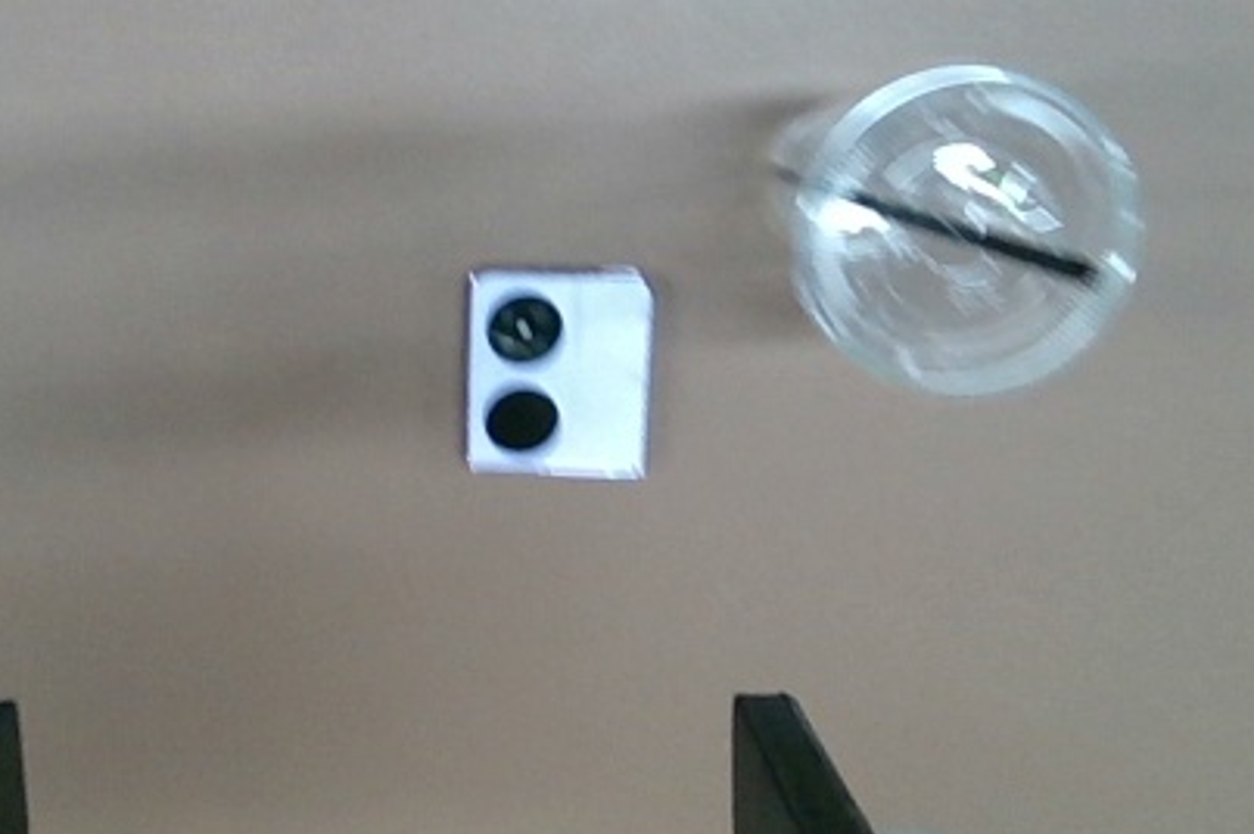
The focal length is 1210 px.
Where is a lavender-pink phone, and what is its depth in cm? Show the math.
Position in the image: (558, 368)
Edge pixels: (554, 474), (562, 272)
Size in pixels = √((562 - 554)² + (474 - 272)²) = 202 px
Physical size ≈ 8.7 cm
Distance = focal length × physical size / size in pixels = 1210 × 8.7 / 202 = 52.1 cm
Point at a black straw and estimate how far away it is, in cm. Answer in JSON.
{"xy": [966, 228], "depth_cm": 34.9}
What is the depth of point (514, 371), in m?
0.500
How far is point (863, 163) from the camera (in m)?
0.363
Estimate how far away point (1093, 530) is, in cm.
51.2
